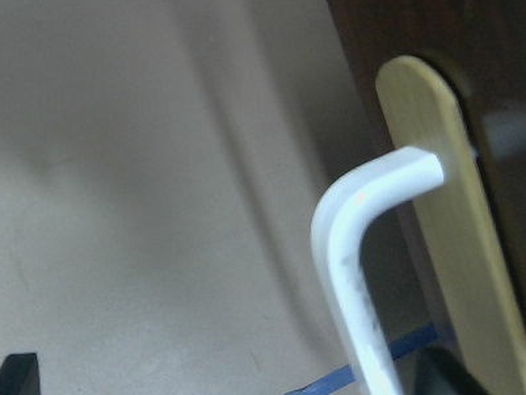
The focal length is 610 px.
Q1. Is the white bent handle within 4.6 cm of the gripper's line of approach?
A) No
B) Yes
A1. A)

